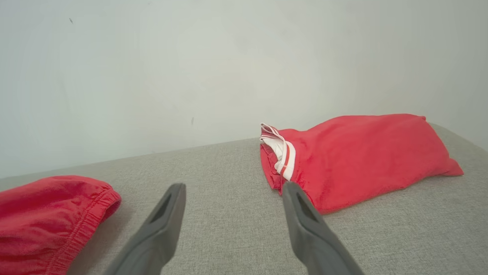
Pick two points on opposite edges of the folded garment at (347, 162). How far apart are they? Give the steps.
True size: about 20.5 cm
Edge pixels: (264, 171), (448, 153)
Size in pixels = sqrt((448 - 264)^2 + (171 - 153)^2) = 185 px
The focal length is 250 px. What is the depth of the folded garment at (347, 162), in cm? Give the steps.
Distance = focal length * true size / size in pixels = 250 * 20.5 / 185 = 27.7 cm
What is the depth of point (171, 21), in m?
0.458
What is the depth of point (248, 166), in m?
0.326
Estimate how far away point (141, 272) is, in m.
0.066
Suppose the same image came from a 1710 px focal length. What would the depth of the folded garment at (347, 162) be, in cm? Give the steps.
Distance = focal length * true size / size in pixels = 1710 * 20.5 / 185 = 189.5 cm
